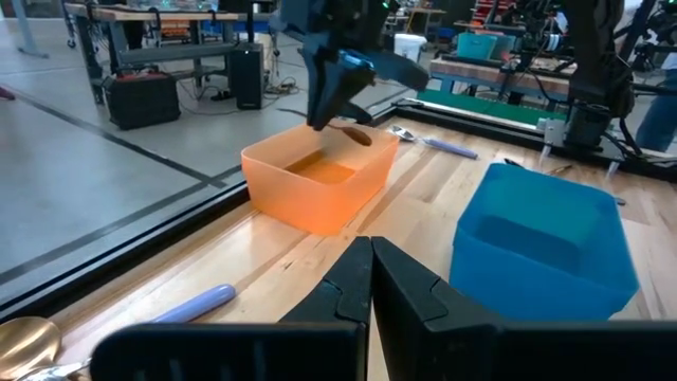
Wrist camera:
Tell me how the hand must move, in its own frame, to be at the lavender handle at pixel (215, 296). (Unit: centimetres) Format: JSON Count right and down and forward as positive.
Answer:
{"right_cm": -11.2, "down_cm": 11.6, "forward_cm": 13.3}
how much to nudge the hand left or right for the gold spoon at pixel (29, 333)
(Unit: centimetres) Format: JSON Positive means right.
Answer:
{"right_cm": -22.2}
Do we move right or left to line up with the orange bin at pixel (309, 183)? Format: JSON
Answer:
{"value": "left"}
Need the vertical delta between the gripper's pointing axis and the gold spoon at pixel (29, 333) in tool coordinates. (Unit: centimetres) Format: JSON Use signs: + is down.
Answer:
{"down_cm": 11.3}
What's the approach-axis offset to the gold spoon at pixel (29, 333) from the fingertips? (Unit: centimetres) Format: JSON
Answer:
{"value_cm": 8.7}
